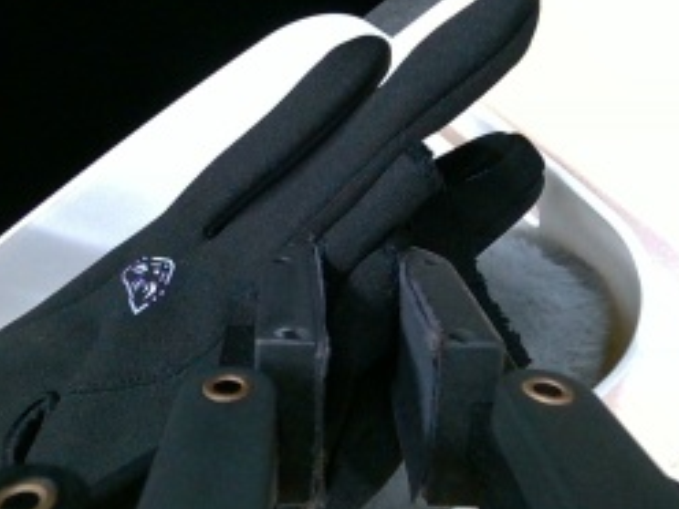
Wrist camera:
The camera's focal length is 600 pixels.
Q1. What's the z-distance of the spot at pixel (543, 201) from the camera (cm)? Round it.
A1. 20

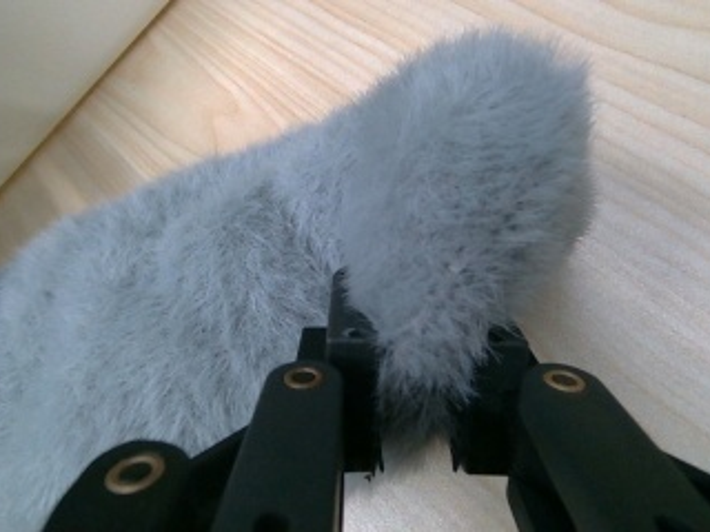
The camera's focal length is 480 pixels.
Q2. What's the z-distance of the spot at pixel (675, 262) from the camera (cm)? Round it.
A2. 13

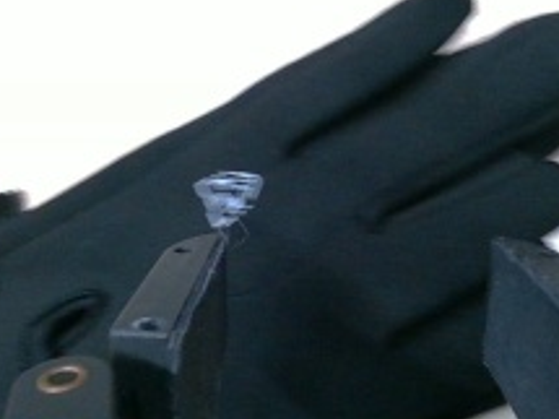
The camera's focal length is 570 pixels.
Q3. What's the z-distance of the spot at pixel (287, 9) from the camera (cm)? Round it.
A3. 20

